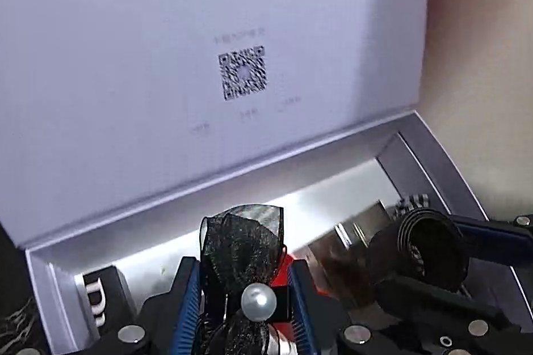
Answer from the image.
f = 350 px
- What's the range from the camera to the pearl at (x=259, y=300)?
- ~94 mm.
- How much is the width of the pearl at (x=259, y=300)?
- ~10 mm.
